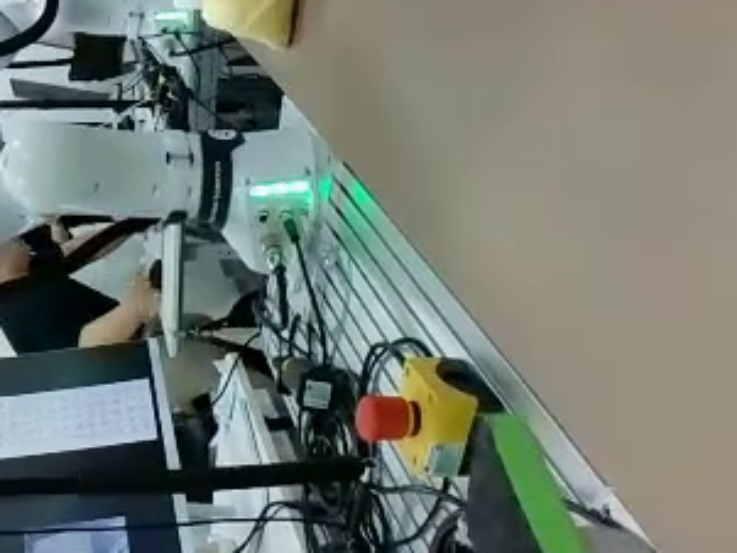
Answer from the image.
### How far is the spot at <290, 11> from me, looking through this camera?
approx. 70.9 centimetres

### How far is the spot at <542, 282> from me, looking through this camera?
approx. 38.2 centimetres

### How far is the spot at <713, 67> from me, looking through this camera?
approx. 27.5 centimetres

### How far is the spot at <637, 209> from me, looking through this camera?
approx. 31.8 centimetres

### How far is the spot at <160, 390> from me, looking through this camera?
approx. 142.3 centimetres

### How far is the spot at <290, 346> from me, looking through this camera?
approx. 119.0 centimetres

